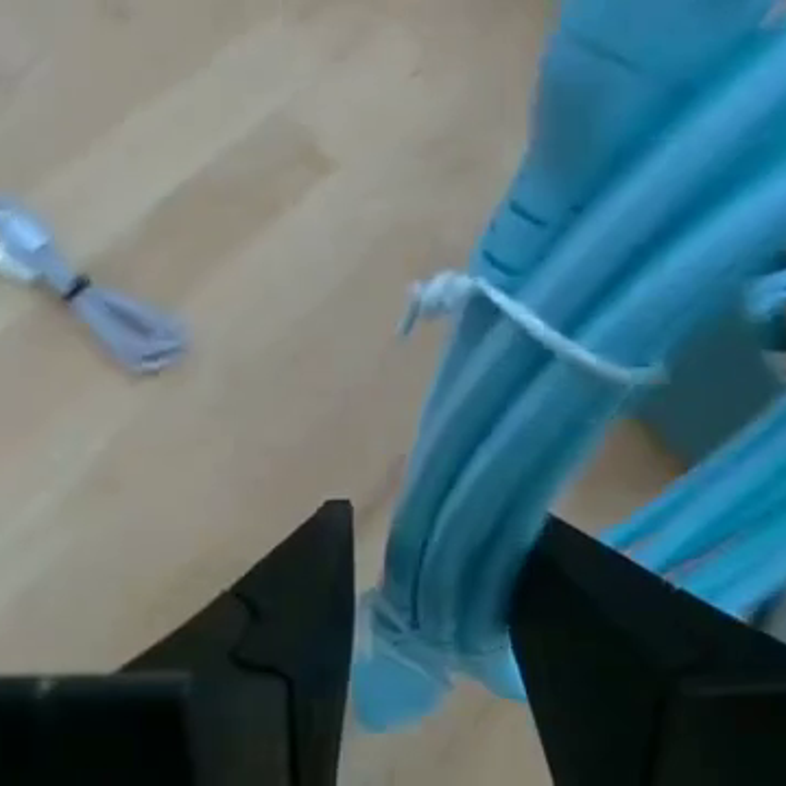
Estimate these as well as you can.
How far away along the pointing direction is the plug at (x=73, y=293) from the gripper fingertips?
About 0.24 meters, forward only.
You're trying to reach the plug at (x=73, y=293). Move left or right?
Left, I think.
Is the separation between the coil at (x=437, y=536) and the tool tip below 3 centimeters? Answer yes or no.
yes
